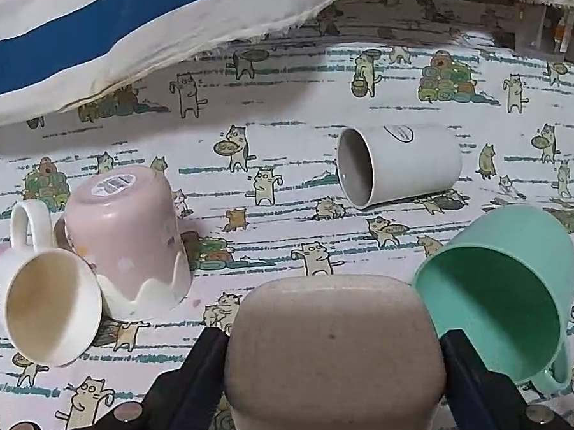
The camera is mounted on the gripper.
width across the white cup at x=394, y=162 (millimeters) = 72
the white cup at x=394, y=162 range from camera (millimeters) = 354
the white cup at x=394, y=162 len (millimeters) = 131
